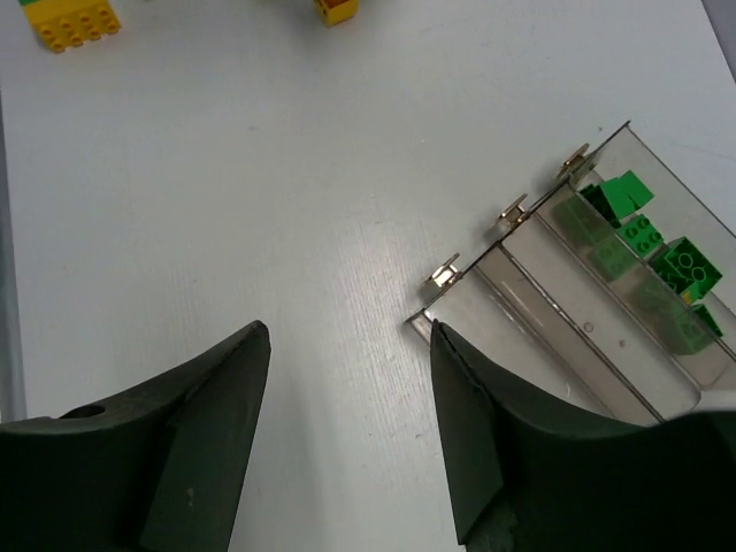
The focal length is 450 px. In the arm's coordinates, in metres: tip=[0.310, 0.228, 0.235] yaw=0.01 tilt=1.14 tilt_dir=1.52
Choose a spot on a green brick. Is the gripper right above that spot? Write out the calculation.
Green brick: at (637, 232)
Spot straight below the gripper: (324, 369)
Offset right in the image ≈ 0.275 m
Offset up in the image ≈ 0.124 m
Image right, in the arm's axes = (cos(yaw), sin(yaw)) = (cos(0.01), sin(0.01)) = (1.000, 0.010)
Image up, in the arm's axes = (-sin(yaw), cos(yaw)) = (-0.010, 1.000)
Move = offset right · image right + offset up · image up = 0.275 · (1.000, 0.010) + 0.124 · (-0.010, 1.000) = (0.274, 0.127) m
Goal = tip + move = (0.310, 0.228) + (0.274, 0.127) = (0.584, 0.355) m
Length of the move = √(0.274² + 0.127²) = 0.302 m
Lined up (within 0.02 m)? 0.302 ≥ 0.02, so no
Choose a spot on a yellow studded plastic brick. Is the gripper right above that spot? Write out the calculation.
Yellow studded plastic brick: at (64, 23)
Spot straight below the gripper: (324, 369)
Offset right in the image ≈ -0.227 m
Offset up in the image ≈ 0.277 m
Image right, in the arm's axes = (cos(yaw), sin(yaw)) = (cos(0.01), sin(0.01)) = (1.000, 0.010)
Image up, in the arm's axes = (-sin(yaw), cos(yaw)) = (-0.010, 1.000)
Move = offset right · image right + offset up · image up = -0.227 · (1.000, 0.010) + 0.277 · (-0.010, 1.000) = (-0.230, 0.275) m
Goal = tip + move = (0.310, 0.228) + (-0.230, 0.275) = (0.080, 0.503) m
Length of the move = √((-0.230)² + 0.275²) = 0.359 m
Lined up (within 0.02 m)? 0.359 ≥ 0.02, so no
